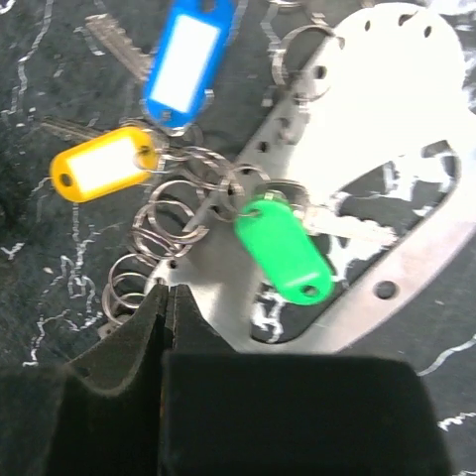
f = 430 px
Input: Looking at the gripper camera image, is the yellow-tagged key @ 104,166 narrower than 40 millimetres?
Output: Yep
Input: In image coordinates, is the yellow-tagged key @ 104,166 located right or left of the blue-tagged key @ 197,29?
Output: Left
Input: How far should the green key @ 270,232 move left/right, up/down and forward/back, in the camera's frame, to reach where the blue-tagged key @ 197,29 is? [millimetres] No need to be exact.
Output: Left 27 millimetres, up 68 millimetres, back 13 millimetres
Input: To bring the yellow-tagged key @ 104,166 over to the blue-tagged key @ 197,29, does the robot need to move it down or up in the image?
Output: Up
